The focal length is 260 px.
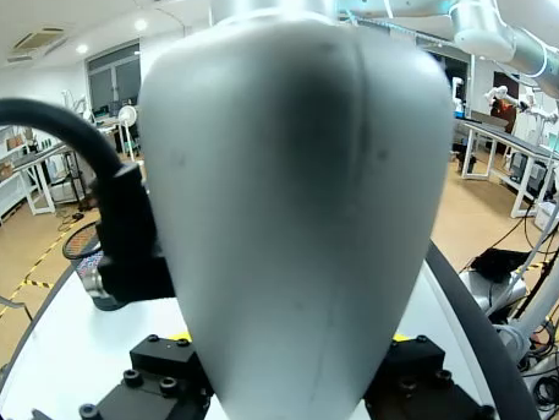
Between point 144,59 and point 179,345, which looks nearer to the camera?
point 179,345

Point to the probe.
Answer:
[291, 250]

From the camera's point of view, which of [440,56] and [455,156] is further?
[440,56]

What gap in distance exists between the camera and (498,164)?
3.03 metres

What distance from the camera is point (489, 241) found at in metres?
1.58

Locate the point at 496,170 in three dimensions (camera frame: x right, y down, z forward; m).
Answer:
(3.105, -0.637, 2.747)

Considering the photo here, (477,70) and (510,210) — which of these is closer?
(510,210)

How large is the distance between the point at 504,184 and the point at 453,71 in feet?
9.34

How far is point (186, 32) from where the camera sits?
4.13 m

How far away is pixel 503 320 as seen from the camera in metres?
0.72

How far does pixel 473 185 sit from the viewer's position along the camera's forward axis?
8.612 feet

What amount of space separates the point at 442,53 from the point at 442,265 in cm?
583.5

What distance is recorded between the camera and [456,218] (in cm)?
191.8

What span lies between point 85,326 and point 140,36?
19.250 feet

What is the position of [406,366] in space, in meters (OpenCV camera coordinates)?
(0.041, 0.050, 0.064)

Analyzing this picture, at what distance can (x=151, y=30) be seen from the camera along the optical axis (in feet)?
12.15

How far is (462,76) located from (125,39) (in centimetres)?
709.5

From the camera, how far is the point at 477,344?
20.5 centimetres
